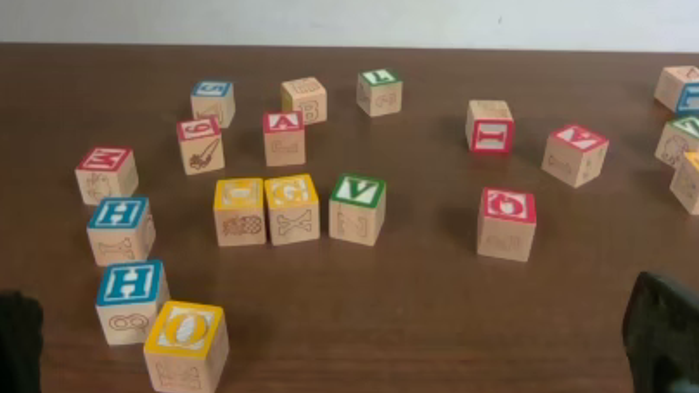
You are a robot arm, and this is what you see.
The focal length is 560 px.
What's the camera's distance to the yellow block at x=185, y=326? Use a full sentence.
The yellow block at x=185, y=326 lies at roughly 265 millimeters from the camera.

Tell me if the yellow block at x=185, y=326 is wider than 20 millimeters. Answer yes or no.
Yes

